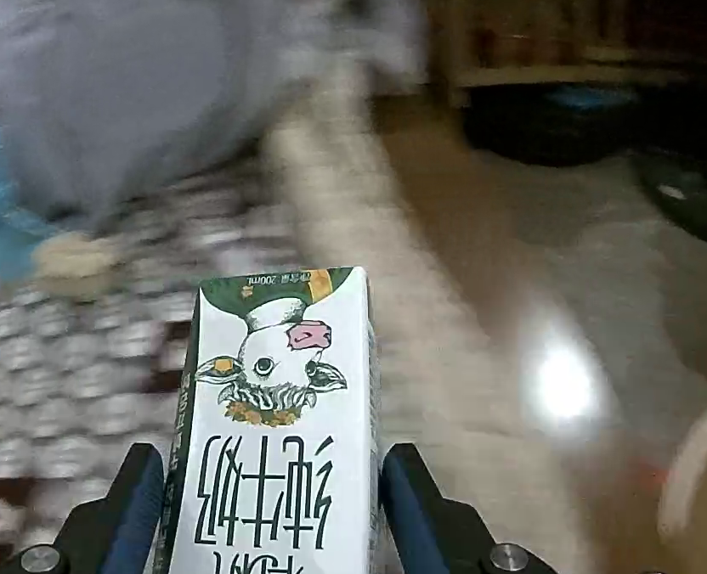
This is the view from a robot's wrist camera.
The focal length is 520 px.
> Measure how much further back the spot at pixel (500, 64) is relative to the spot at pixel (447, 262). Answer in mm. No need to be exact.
665
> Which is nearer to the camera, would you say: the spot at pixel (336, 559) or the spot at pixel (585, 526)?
spot at pixel (336, 559)
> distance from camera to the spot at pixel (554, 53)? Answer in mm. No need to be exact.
939
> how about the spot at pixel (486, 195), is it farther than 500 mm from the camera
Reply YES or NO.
NO
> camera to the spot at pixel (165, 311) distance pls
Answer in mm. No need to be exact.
302
